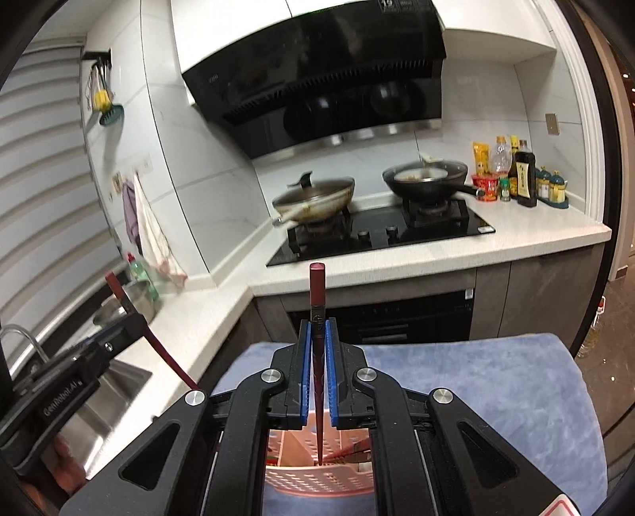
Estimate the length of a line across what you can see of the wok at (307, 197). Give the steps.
Real span ≈ 30.3 cm
Endpoints: (273, 200), (353, 193)
Span in the image = sqrt((353 - 273)^2 + (200 - 193)^2) = 80 px
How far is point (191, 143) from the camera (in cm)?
72.0
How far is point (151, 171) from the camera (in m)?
0.63
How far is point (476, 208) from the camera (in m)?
0.81
